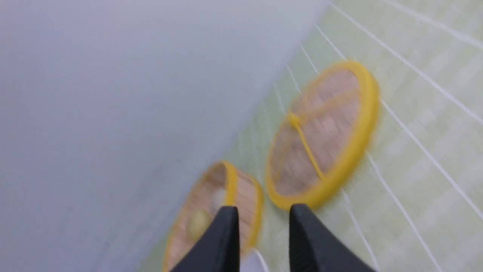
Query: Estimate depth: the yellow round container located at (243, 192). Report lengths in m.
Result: Somewhere near 0.537 metres.
